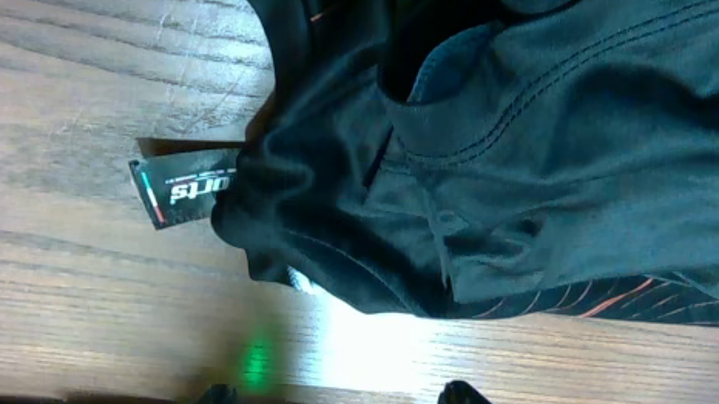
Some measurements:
Prompt: How far from point (x=708, y=133) is point (x=483, y=193)? [mm]
Response: ~63 millimetres.

Prompt: Let me know the depth of point (x=108, y=299). [mm]
Response: ~209 millimetres.

Prompt: how far away is the jersey at (x=568, y=138) from the camera in this shot
[mm]
Response: ~143 millimetres.

Prompt: Does the camera see point (x=56, y=68) from a shorter distance than point (x=212, y=202)?
Response: Yes.

Prompt: Hey, which is nearer the camera, point (x=650, y=273) or point (x=483, y=193)?
Response: Point (x=483, y=193).

Prompt: How far away from the viewer does point (x=704, y=397) sit? [mm]
Response: ~273 millimetres.

Prompt: Tell me the distance from the viewpoint to point (x=708, y=133). [mm]
Response: ~143 millimetres.

